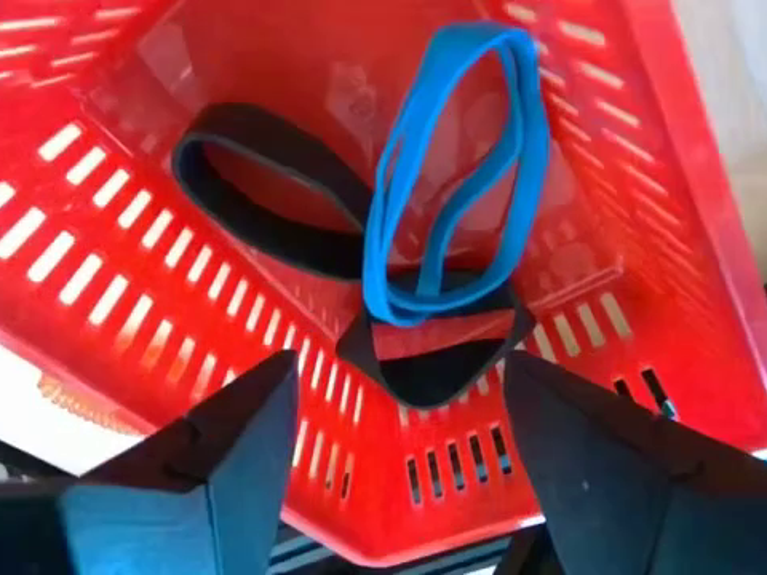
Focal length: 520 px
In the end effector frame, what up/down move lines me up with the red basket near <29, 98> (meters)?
Should be 0.054 m up.
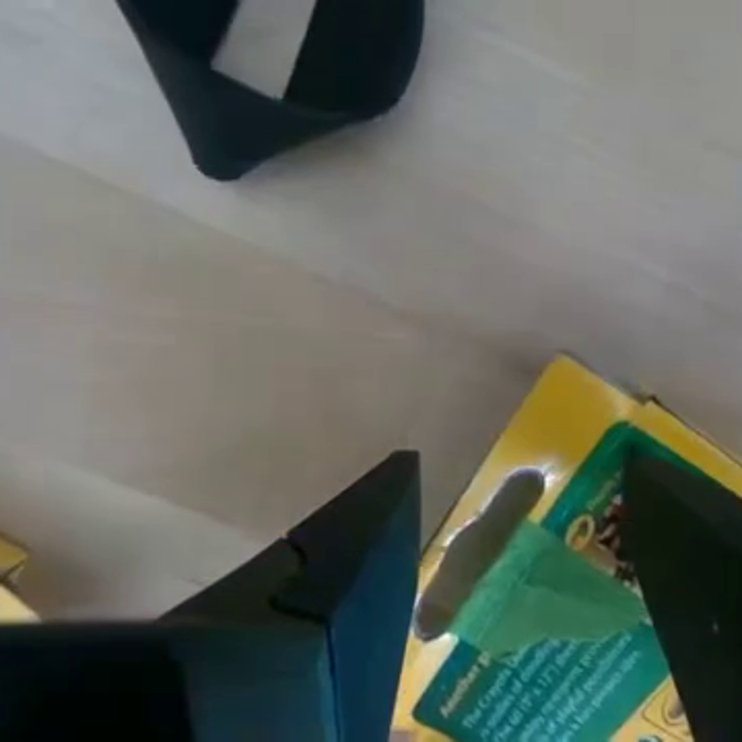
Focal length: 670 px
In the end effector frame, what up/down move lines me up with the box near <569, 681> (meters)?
Should be 0.039 m down.
